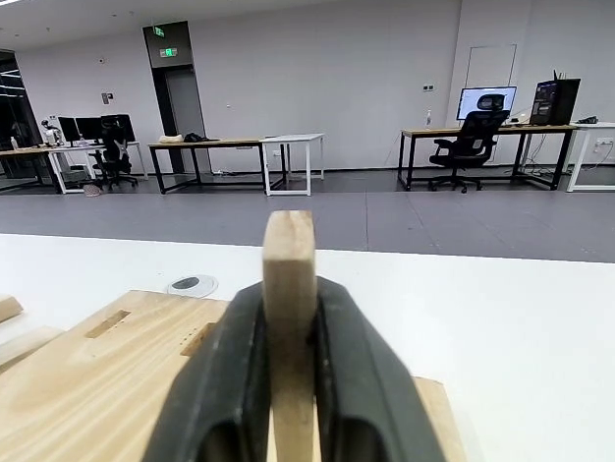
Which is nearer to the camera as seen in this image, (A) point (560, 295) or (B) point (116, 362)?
(B) point (116, 362)

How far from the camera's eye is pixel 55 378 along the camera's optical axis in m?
0.16

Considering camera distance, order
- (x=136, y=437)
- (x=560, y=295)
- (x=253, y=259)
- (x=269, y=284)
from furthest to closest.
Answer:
(x=253, y=259), (x=560, y=295), (x=136, y=437), (x=269, y=284)

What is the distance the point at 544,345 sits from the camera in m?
0.21

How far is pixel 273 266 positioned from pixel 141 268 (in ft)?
1.12

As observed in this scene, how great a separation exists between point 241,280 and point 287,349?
0.25 metres

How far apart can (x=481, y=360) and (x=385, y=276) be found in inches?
4.65

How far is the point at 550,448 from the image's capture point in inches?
5.66

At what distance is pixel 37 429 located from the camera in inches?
5.15

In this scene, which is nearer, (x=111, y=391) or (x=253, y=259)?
(x=111, y=391)

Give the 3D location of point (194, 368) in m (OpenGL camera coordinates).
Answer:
(-0.023, -0.028, -0.058)

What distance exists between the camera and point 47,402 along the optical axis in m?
0.14

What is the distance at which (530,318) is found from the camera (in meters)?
0.23

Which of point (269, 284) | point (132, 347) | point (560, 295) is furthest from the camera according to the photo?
point (560, 295)

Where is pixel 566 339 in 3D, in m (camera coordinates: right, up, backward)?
(0.185, -0.078, -0.210)

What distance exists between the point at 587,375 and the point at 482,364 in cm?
6.2

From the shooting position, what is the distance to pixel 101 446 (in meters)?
0.12

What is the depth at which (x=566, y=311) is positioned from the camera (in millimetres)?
237

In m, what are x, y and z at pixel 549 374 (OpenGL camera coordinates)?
(0.154, -0.091, -0.185)

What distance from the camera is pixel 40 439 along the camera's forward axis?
4.95 inches

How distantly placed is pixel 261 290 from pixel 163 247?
37.9 centimetres

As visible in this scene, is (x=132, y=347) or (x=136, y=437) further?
(x=132, y=347)

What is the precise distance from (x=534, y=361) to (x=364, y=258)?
17.7cm
